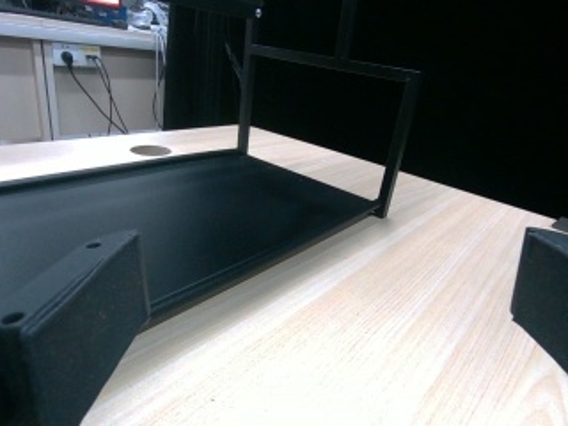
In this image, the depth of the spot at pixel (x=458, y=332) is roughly 223 mm.
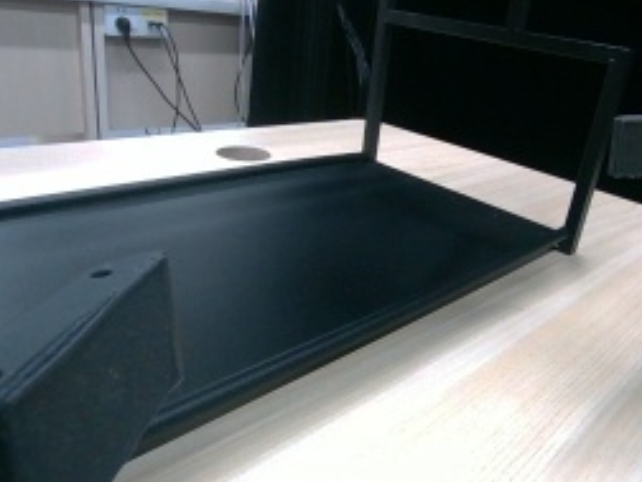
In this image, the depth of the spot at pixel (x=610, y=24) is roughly 1017 mm.
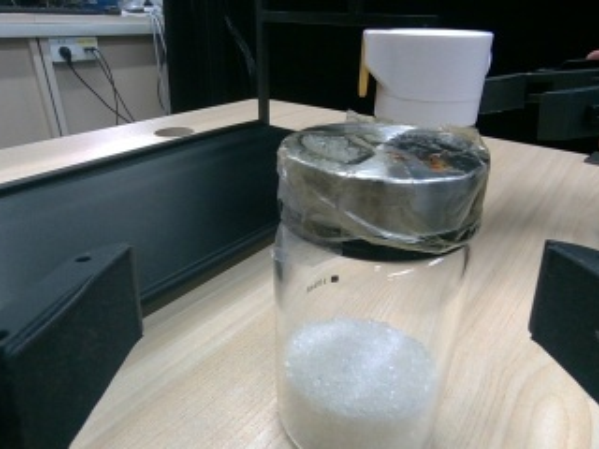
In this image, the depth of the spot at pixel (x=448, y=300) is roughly 106 mm.
